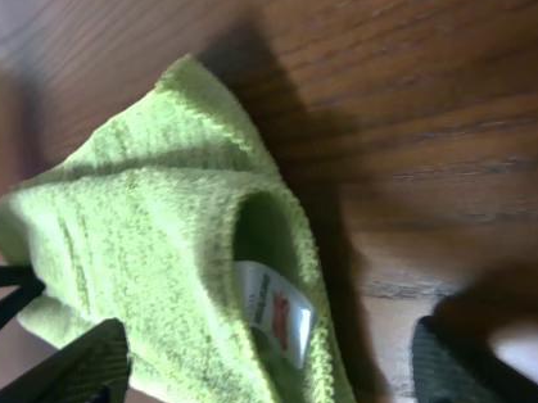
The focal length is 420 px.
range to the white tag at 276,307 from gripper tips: 1.5 cm
